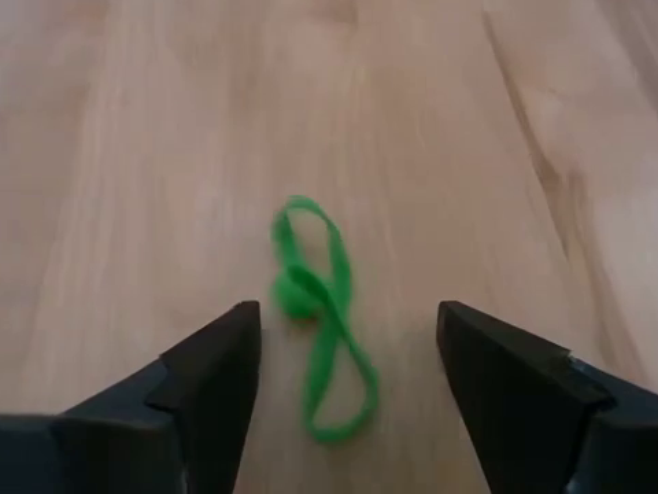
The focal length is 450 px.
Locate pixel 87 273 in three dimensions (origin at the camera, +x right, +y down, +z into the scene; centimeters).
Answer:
(-6.3, 0.7, 11.3)

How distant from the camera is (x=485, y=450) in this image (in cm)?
8.5

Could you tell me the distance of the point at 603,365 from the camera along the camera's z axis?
10.9 centimetres

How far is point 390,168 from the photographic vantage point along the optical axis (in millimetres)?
134

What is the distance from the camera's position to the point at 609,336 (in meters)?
0.113

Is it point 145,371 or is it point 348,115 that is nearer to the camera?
point 145,371

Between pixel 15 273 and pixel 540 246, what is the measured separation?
14.1 centimetres

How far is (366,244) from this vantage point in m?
0.121

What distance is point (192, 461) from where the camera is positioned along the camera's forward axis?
62 millimetres

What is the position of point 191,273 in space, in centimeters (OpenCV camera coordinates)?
(-3.6, 0.7, 11.4)

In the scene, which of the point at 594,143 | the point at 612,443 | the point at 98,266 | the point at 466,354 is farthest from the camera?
the point at 594,143

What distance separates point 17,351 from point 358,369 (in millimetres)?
82

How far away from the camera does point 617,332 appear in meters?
0.114

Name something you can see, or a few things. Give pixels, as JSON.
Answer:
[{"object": "twisted green rubber band", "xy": [326, 330]}]

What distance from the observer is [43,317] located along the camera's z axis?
0.106m

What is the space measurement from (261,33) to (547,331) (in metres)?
0.135

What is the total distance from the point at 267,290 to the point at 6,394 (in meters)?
0.065

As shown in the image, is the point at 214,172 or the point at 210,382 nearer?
the point at 210,382
